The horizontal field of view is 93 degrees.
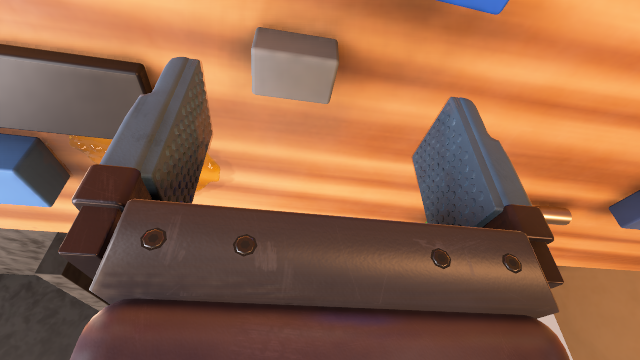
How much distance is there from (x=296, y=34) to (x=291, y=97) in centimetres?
2.9

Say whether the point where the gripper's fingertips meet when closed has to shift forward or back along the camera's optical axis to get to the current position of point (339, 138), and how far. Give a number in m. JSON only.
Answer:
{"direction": "forward", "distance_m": 0.078}

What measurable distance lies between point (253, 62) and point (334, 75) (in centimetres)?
3.8

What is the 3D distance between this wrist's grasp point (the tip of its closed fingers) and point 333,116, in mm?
64

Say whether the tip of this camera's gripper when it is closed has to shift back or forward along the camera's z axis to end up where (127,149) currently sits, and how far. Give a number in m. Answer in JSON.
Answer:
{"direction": "back", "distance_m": 0.050}

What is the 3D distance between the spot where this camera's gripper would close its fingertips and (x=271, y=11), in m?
0.056

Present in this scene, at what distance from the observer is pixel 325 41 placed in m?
0.145

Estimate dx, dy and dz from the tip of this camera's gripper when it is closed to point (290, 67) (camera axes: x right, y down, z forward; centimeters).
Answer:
(-1.5, -2.5, 1.1)

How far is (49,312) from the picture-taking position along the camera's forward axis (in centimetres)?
105.6

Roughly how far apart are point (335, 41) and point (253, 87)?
4.6 cm

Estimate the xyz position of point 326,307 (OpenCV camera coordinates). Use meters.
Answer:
(0.001, 0.025, 0.061)

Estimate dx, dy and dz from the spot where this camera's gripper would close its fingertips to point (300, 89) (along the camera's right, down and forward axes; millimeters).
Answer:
(-11, -18, 21)

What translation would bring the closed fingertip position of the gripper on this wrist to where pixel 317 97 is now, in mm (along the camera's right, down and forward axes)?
(-3, -15, 25)

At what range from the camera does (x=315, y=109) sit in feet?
0.610

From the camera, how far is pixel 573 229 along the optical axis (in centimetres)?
31.6

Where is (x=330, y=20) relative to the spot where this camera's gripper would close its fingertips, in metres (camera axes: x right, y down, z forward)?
(0.003, -0.048, 0.014)

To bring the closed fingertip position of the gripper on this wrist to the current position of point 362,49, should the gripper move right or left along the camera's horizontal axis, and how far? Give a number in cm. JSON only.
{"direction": "right", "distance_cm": 2.0}

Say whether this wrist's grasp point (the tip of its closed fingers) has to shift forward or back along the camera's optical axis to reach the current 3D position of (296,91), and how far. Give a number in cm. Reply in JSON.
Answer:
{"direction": "forward", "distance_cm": 2.2}

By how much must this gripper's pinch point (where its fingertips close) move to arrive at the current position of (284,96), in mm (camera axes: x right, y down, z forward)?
(-19, -15, 25)

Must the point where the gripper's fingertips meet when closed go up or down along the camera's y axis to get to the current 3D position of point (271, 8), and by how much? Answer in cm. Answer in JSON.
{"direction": "up", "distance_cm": 5.1}
